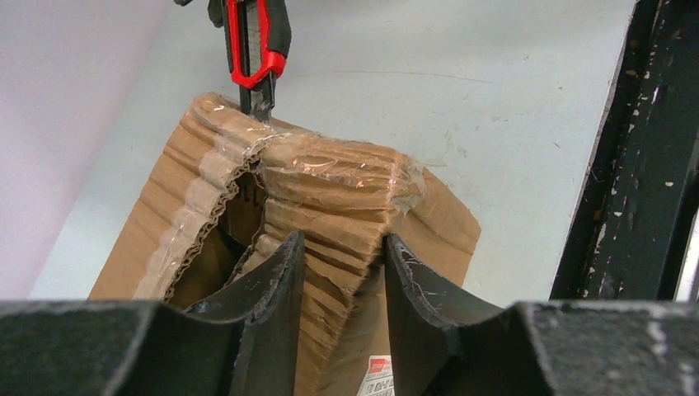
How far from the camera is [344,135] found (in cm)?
39.6

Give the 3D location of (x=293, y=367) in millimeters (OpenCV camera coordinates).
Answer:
(-18, 51, 107)

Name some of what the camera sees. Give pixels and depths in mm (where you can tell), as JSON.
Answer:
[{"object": "small white label", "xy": [374, 374]}, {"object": "knife", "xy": [257, 42], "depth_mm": 184}, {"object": "express box", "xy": [330, 181], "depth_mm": 148}]

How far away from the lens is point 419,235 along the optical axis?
17.7 centimetres

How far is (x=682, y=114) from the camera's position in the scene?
263 mm

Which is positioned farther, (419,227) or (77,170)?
(77,170)

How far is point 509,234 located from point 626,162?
10.2 cm

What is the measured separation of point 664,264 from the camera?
9.59 inches

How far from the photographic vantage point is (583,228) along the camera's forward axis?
0.275 metres

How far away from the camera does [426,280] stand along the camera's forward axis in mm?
92

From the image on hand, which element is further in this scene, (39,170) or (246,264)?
(39,170)

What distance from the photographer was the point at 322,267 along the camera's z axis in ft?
0.458

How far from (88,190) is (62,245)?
9.8cm

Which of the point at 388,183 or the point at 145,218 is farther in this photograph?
the point at 145,218

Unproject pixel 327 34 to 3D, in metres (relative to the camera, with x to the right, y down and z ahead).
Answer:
(-0.032, -0.212, 0.454)

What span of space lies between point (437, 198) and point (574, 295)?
0.165 m

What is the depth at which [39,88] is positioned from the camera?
54.3 cm

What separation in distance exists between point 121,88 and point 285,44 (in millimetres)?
608
